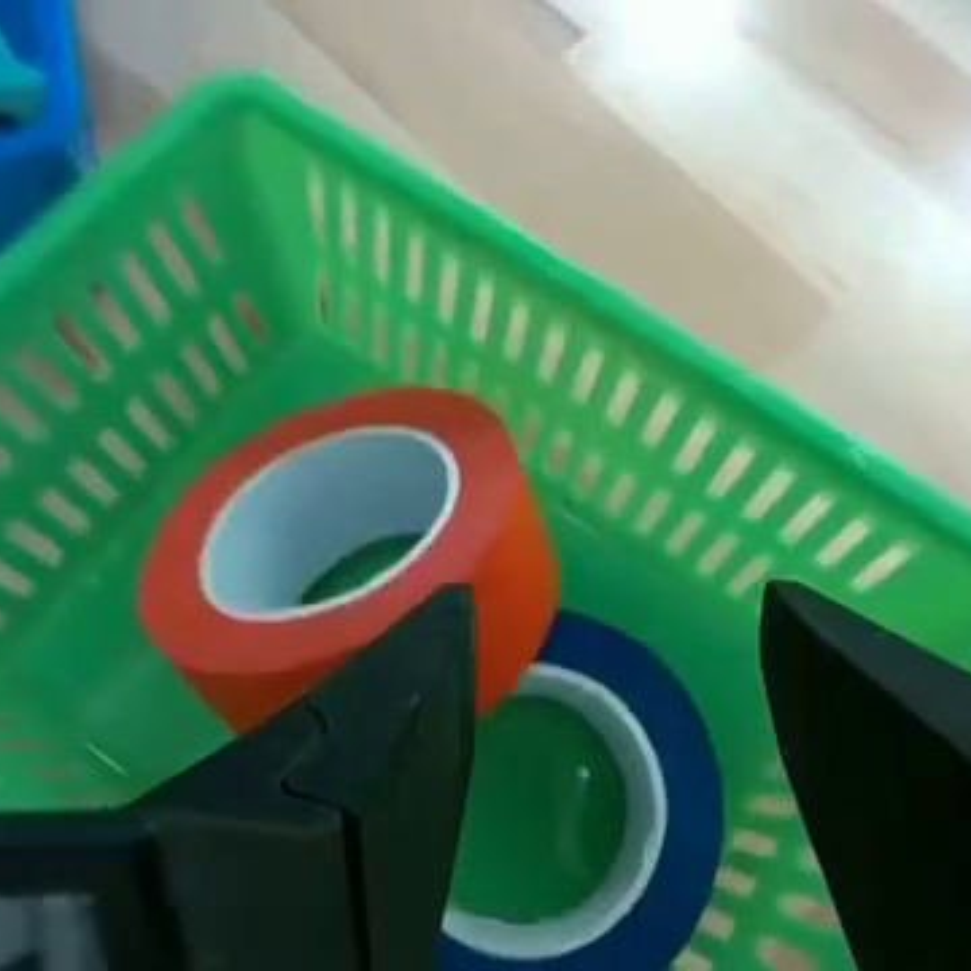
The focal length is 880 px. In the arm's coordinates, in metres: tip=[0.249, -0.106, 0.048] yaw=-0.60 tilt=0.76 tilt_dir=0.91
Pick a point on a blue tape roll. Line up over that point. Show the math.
Blue tape roll: at (602, 783)
Where the gripper would land: (598, 699)
Gap right in the image: about 0.002 m
Gap up in the image: about -0.015 m
Image right, in the arm's axes = (cos(yaw), sin(yaw)) = (cos(-0.60), sin(-0.60)) = (0.825, -0.565)
Image up, in the arm's axes = (-sin(yaw), cos(yaw)) = (0.565, 0.825)
Move = gap right * image right + gap up * image up = 0.002 * (0.825, -0.565) + (-0.015) * (0.565, 0.825) = (-0.007, -0.014) m
Target = tip + move = (0.249, -0.106) + (-0.007, -0.014) = (0.242, -0.120) m
Distance to move = sqrt((-0.007)^2 + (-0.014)^2) = 0.016 m
Lined up to begin with (within 0.02 m)? 0.016 < 0.02, so yes
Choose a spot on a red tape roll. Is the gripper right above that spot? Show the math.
Red tape roll: at (346, 540)
Where the gripper would land: (598, 699)
Gap right in the image: about -0.045 m
Gap up in the image: about 0.025 m
Image right, in the arm's axes = (cos(yaw), sin(yaw)) = (cos(-0.60), sin(-0.60)) = (0.825, -0.565)
Image up, in the arm's axes = (-sin(yaw), cos(yaw)) = (0.565, 0.825)
Move = gap right * image right + gap up * image up = -0.045 * (0.825, -0.565) + 0.025 * (0.565, 0.825) = (-0.023, 0.046) m
Target = tip + move = (0.249, -0.106) + (-0.023, 0.046) = (0.226, -0.060) m
Distance to move = sqrt((-0.023)^2 + 0.046^2) = 0.051 m
Lined up (within 0.02 m)? 0.051 >= 0.02, so no
